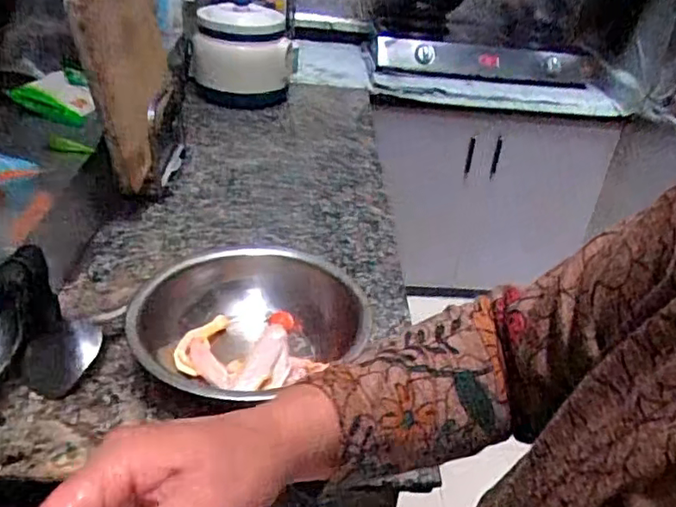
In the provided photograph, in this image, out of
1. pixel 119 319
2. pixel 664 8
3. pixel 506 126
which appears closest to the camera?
pixel 119 319

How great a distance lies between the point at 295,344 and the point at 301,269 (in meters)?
0.100

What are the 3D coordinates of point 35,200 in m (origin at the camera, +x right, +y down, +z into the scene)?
(-0.432, -0.076, 0.871)

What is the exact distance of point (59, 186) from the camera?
88.3 centimetres

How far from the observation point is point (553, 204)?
198.3cm

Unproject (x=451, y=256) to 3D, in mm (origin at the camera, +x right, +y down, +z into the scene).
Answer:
(394, 11, 2040)

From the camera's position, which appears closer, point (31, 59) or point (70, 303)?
point (70, 303)

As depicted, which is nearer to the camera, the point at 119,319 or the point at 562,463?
the point at 562,463

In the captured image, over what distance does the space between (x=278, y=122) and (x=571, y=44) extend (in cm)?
98.3

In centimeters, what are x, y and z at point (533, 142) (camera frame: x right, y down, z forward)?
(60.5, -34.3, 180.9)

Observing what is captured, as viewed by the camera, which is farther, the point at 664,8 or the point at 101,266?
the point at 664,8

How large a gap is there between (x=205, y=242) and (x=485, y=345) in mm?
688

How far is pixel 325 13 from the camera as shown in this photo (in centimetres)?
205.5

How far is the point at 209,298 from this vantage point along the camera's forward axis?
2.519ft

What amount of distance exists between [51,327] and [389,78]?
1.343m

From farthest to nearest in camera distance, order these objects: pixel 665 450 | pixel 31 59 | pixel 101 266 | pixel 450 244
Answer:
pixel 450 244
pixel 31 59
pixel 101 266
pixel 665 450

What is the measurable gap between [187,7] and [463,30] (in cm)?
91.2

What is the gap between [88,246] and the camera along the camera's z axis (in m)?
0.941

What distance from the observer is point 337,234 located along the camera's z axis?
3.351 ft

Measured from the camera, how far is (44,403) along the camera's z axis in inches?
26.55

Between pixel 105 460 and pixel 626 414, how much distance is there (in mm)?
220

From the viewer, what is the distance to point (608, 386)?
27.4 centimetres

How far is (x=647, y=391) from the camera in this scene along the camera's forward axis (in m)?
0.251
